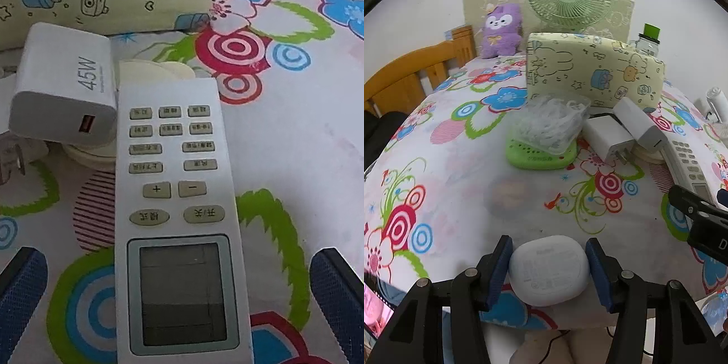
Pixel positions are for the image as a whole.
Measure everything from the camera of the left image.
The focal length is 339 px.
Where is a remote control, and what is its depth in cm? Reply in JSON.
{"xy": [180, 222], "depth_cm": 11.5}
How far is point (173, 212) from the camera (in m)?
0.117
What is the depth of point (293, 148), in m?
0.161
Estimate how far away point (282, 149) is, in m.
0.161
